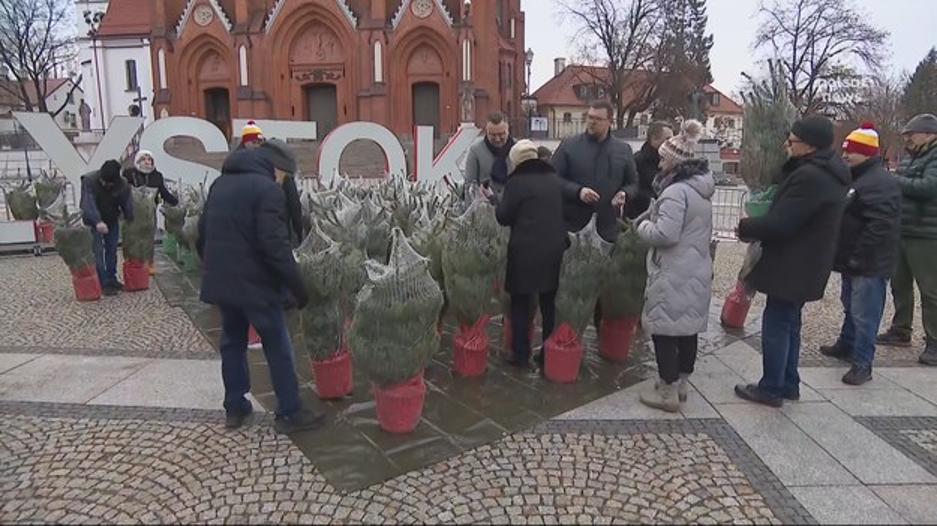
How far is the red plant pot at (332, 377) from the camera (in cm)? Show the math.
Edges: (341, 350), (341, 397)
True span ~ 34.2 cm
Span in pixels = 397 - 350 = 47 px
Focal length ~ 650 px
Distance = focal length * true span / span in pixels = 650 * 34.2 / 47 = 473.0 cm
